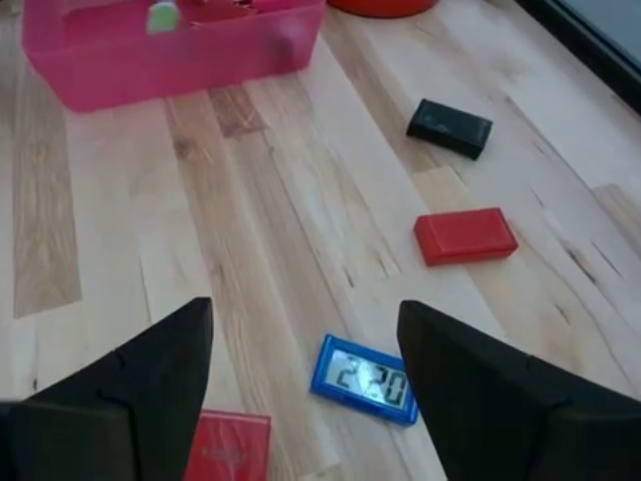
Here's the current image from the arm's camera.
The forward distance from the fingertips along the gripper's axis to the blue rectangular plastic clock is 11.4cm.
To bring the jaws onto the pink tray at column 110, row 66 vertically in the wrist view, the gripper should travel 6.8cm up.
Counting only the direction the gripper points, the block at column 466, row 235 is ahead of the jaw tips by 18.7cm.
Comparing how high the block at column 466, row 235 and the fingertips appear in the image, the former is higher.
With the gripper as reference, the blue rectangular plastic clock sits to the right.
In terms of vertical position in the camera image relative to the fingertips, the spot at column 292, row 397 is further down.
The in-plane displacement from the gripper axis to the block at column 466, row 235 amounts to 12.9cm to the right and 4.5cm down.
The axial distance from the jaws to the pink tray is 29.2cm.
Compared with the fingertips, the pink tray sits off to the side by 14.1cm to the left.
